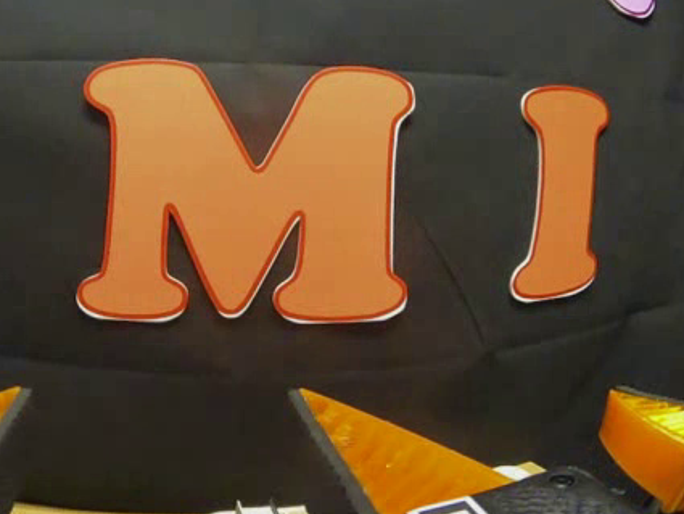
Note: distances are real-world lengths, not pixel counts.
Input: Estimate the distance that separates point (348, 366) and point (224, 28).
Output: Roughly 0.370 metres.
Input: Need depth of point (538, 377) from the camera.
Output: Somewhere near 0.554 metres.
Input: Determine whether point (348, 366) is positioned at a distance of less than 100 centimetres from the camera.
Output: yep
